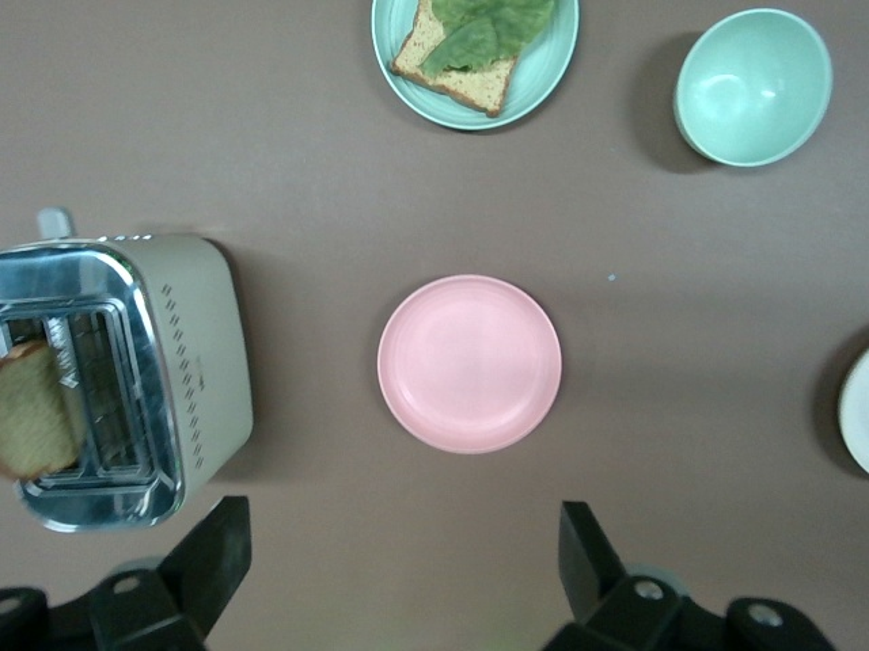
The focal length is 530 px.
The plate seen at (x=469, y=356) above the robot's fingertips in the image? Yes.
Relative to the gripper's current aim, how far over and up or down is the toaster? Needs 0.232 m left and 0.050 m up to point at the toaster.
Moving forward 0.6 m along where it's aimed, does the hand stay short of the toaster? No
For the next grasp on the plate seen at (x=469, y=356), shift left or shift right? Right, judging by the image.
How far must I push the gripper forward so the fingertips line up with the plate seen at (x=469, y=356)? 0.428 m or so.
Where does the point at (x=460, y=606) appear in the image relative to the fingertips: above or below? The point at (x=460, y=606) appears below the fingertips in the image.
